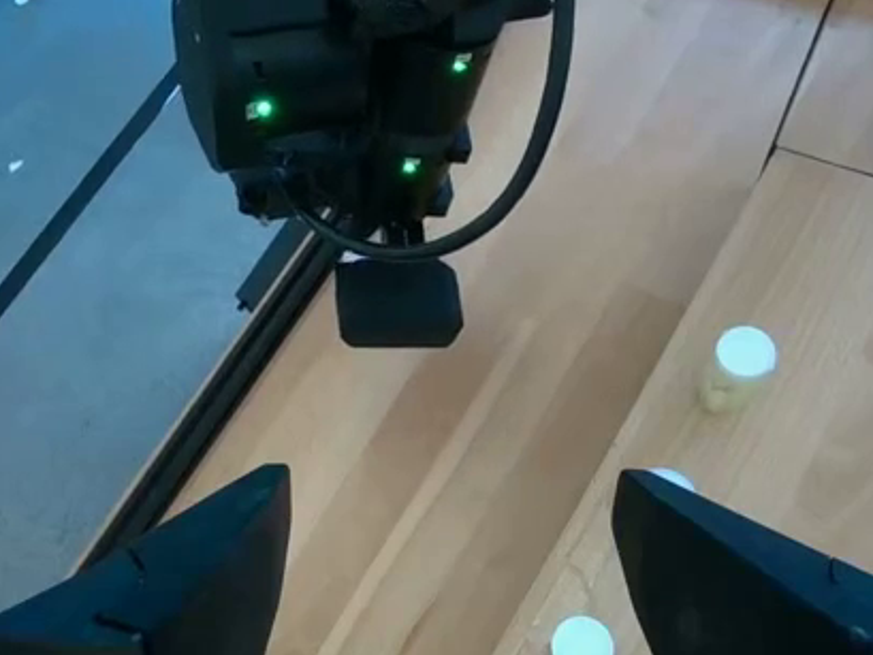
**Could you tell me the width of the white bottle at <739, 370>?
a. 3 cm
b. 4 cm**
a. 3 cm

